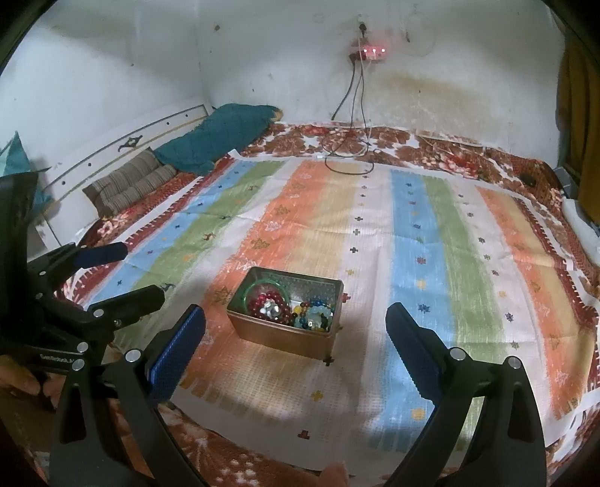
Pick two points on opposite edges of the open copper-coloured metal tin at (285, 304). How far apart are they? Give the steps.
Physical span ≈ 11.2 cm
Opposite edges: (276, 349), (292, 272)
Apparent span = sqrt((292 - 276)^2 + (349 - 272)^2) = 79 px
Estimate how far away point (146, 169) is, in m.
0.78
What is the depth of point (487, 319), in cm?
28.2
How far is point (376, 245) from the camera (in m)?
0.45
